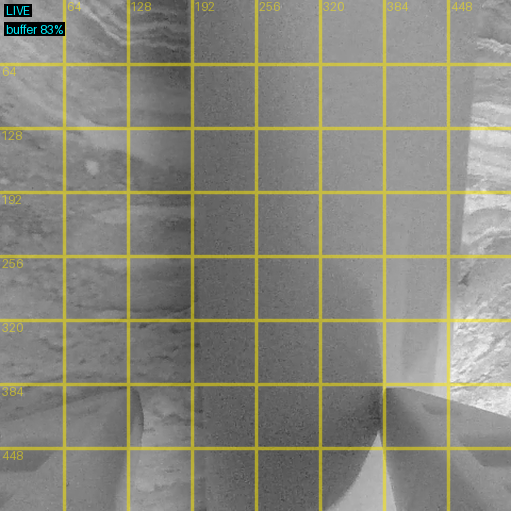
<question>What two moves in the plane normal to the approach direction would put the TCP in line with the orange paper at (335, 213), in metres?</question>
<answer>0.016 meters to the right and 0.041 meters up</answer>
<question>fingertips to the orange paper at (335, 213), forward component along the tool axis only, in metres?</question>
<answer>0.017 meters</answer>
